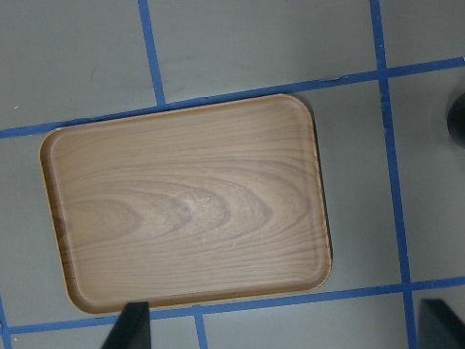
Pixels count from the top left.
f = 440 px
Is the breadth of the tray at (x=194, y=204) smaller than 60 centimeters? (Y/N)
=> Y
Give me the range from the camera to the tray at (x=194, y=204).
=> The camera is separated from the tray at (x=194, y=204) by 50.0 centimeters.
